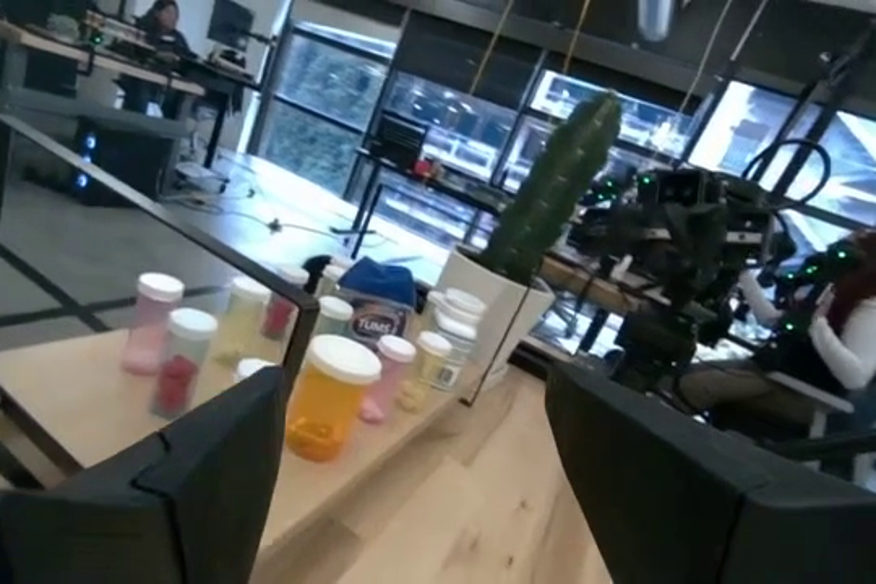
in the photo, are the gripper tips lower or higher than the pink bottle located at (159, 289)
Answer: Lower
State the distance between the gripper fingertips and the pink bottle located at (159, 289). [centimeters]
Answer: 25.0 cm
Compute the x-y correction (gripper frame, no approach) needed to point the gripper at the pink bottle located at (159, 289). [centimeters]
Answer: Left: 13.7 cm, down: 4.9 cm
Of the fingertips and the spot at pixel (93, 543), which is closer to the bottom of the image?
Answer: The spot at pixel (93, 543)
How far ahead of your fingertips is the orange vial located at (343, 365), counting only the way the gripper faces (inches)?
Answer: 6.8 in
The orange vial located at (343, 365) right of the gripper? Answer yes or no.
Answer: No
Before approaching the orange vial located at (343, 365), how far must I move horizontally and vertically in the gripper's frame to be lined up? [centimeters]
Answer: Left: 2.5 cm, down: 8.4 cm
